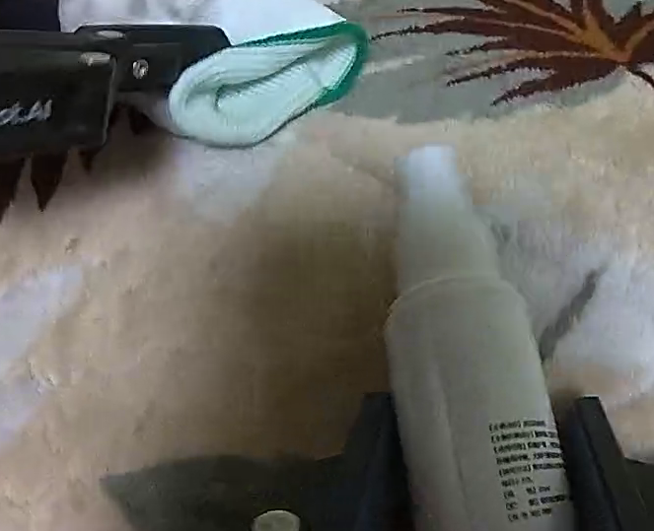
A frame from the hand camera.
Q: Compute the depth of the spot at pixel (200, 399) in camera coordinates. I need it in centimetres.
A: 13.8 cm, roughly.
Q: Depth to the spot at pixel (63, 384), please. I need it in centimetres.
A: Roughly 14.7 cm from the viewpoint.
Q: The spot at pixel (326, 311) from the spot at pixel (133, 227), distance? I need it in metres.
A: About 0.064 m, straight-line.
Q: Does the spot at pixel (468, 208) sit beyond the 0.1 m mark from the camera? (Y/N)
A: Y
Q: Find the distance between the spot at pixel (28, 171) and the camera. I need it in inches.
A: It's 7.3 in away.
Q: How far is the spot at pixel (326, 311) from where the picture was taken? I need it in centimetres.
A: Approximately 14.3 cm.
